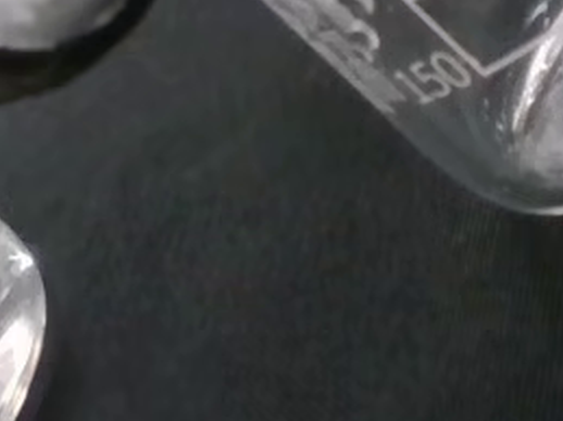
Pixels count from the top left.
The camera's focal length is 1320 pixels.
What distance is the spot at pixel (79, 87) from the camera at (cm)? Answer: roughly 22.2 centimetres
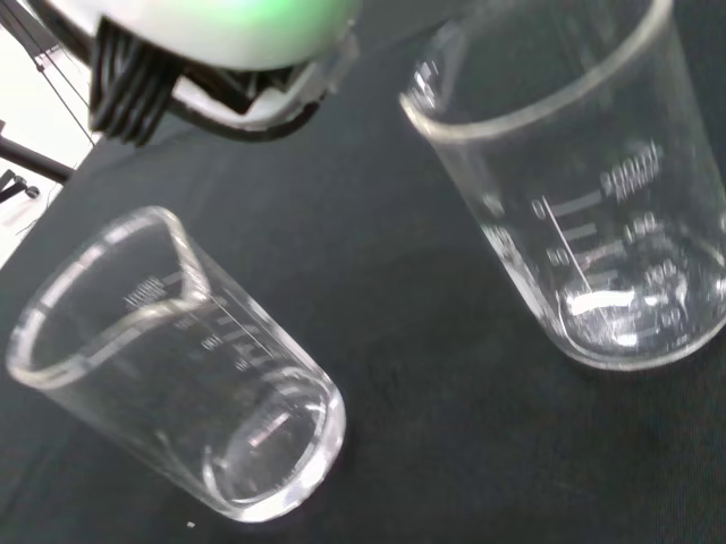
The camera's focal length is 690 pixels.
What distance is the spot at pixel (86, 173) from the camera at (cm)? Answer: roughly 63.1 centimetres
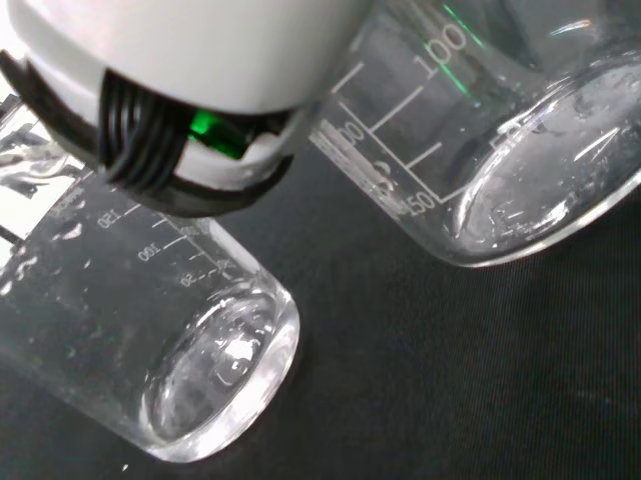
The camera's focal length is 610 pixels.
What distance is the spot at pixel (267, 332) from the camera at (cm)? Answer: roughly 18.4 centimetres
